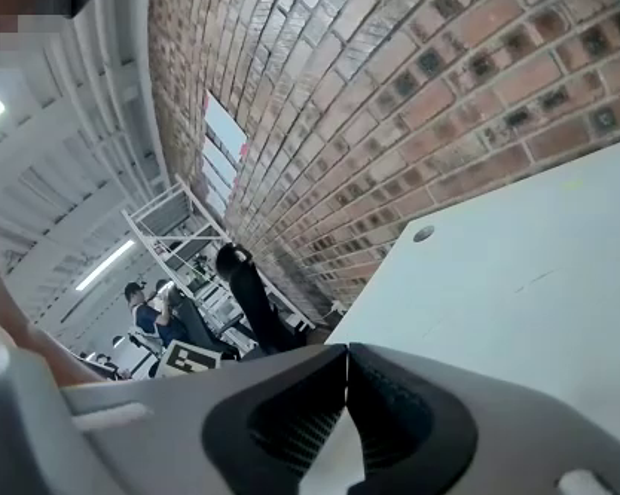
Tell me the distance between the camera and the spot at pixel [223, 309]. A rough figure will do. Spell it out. Two hundred eleven centimetres.
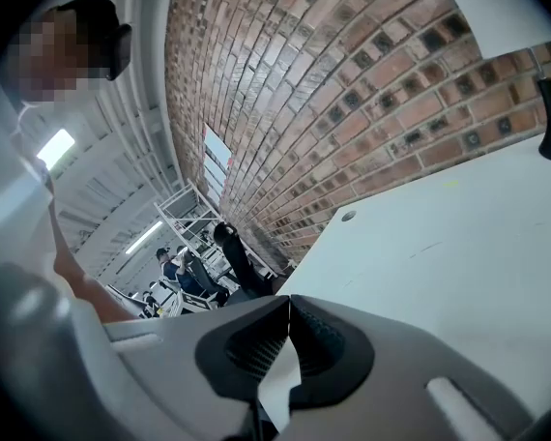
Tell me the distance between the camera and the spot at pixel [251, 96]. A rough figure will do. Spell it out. Fifty centimetres.
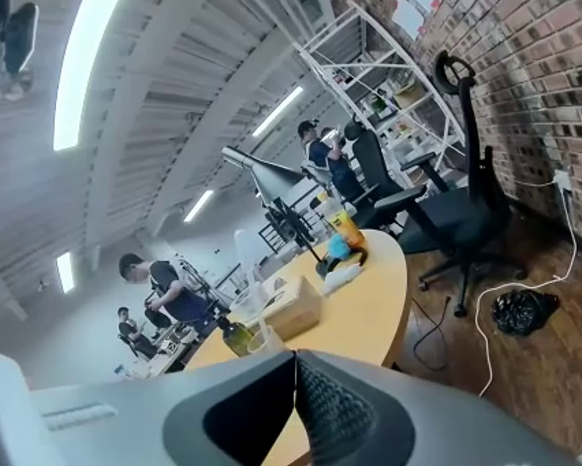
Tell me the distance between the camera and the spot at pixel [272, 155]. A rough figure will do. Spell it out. Four hundred twenty-five centimetres.
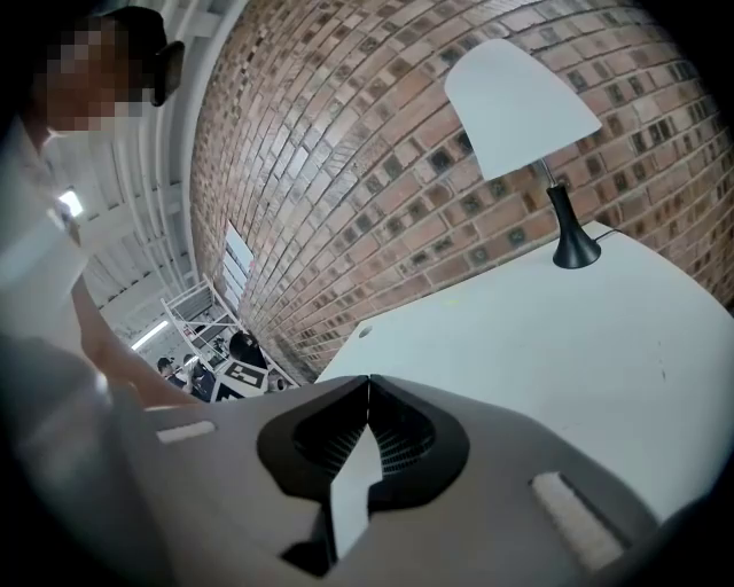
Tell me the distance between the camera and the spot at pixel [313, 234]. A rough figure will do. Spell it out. Sixty centimetres.
